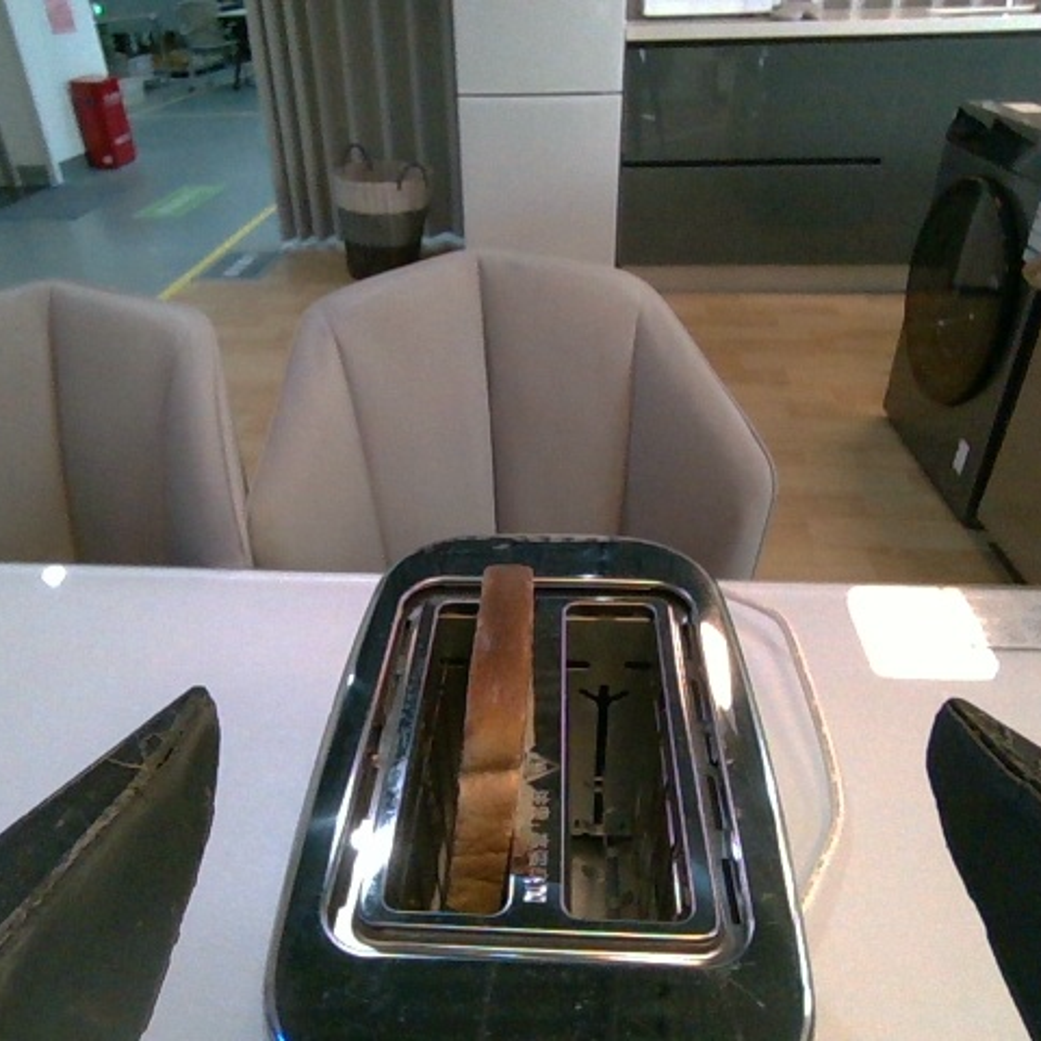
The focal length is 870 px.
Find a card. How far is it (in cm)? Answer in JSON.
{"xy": [1022, 625], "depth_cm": 63.8}
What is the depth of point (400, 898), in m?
0.260
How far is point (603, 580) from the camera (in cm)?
37.4
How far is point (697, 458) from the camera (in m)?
0.848
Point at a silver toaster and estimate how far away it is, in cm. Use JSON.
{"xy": [523, 983], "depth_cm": 22.6}
